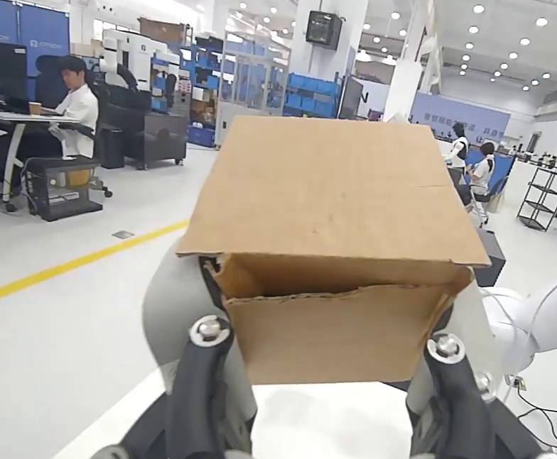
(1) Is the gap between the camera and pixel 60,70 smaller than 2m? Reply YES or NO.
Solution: NO
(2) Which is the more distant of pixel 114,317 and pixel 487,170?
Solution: pixel 487,170
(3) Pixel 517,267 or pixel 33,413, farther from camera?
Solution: pixel 517,267
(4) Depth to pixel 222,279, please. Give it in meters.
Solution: 0.10m
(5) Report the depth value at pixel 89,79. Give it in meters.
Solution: 3.26m
